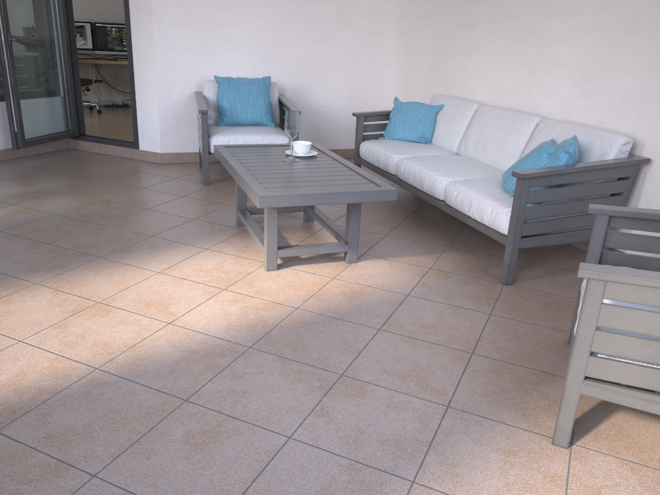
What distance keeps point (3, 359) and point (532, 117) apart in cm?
314

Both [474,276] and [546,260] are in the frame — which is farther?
[546,260]

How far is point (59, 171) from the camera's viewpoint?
4779 mm

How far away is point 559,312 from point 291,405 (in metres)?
1.45

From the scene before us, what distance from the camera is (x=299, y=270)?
3.04 metres

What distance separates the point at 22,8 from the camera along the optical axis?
4745mm

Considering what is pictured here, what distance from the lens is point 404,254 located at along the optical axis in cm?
332

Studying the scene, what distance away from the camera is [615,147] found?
2.99 meters

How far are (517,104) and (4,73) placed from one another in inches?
160

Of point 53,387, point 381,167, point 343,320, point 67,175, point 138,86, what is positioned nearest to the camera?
point 53,387

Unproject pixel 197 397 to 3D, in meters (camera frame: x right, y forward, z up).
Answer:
(-0.45, 1.95, -0.51)

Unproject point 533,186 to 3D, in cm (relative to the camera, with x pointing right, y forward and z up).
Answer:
(100, 281, 30)

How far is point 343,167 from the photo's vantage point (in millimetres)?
3295

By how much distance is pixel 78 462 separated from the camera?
164cm

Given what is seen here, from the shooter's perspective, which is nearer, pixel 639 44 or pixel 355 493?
pixel 355 493

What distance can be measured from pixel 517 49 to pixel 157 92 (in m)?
3.00

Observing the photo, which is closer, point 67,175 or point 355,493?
point 355,493

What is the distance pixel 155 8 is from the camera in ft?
15.7

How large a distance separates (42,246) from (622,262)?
2.91m

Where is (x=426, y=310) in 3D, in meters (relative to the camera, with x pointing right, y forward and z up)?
(0.45, 2.66, -0.29)

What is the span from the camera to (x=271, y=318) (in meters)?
2.51

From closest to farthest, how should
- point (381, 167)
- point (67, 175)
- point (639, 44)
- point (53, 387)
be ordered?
point (53, 387)
point (639, 44)
point (381, 167)
point (67, 175)

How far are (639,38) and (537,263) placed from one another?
131 centimetres
